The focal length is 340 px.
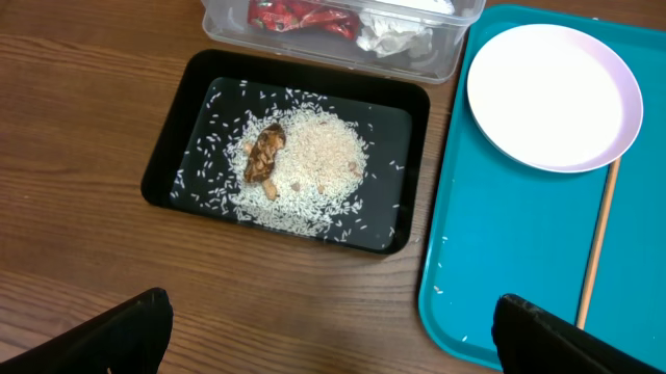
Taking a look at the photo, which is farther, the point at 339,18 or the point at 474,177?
the point at 339,18

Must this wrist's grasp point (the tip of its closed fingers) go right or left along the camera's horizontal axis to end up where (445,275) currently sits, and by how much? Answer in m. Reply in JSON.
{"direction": "right", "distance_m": 0.113}

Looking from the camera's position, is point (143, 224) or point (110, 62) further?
point (110, 62)

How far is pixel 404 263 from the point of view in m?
0.344

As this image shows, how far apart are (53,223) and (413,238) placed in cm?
39.0

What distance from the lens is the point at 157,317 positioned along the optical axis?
88 millimetres

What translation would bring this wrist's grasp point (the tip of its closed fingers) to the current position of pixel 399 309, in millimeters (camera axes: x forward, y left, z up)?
(236, -65, -85)

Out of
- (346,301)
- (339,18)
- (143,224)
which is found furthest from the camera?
(339,18)

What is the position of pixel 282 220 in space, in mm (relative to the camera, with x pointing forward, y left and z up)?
(357, 54, -34)

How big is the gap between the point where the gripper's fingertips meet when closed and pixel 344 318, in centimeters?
25.4

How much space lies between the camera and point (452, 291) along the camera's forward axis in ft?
1.094

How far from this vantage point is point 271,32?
41.4cm

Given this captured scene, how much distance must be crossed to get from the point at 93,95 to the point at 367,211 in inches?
14.27

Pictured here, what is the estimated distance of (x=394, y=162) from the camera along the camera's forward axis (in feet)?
1.222

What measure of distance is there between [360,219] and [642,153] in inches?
12.58

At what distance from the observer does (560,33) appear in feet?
1.281

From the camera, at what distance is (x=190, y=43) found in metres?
0.427

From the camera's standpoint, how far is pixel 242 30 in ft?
1.364

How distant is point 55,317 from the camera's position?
1.110 ft

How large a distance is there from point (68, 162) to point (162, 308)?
0.398 metres

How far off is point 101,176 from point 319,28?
0.306 metres

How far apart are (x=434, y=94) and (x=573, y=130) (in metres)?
0.157

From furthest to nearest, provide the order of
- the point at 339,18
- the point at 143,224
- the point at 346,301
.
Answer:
the point at 339,18 > the point at 143,224 > the point at 346,301

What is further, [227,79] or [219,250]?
[227,79]

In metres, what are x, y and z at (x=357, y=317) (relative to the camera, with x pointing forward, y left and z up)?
(0.330, -0.023, -0.127)

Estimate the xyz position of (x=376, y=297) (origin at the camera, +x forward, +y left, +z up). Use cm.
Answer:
(33.5, -4.2, -10.9)

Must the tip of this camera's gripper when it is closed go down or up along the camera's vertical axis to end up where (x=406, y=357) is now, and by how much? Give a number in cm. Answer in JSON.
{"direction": "down", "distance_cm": 12.8}
